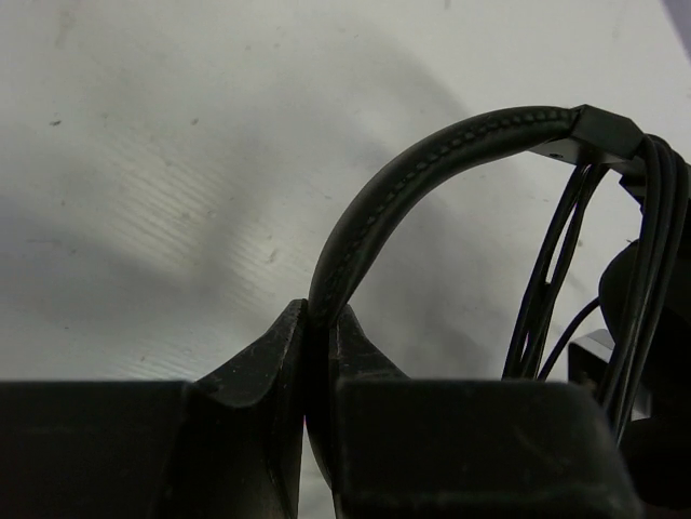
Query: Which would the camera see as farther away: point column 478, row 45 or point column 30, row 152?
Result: In terms of distance to the camera, between point column 478, row 45 and point column 30, row 152 the larger belongs to point column 478, row 45.
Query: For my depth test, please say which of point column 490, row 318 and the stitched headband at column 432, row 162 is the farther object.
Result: As for point column 490, row 318 and the stitched headband at column 432, row 162, the farther away is point column 490, row 318.
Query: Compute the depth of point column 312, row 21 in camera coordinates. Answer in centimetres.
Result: Relative to the camera, point column 312, row 21 sits at a depth of 19.8 centimetres.
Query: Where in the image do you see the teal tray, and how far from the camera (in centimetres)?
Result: I can't answer that: there isn't a teal tray in the photo.
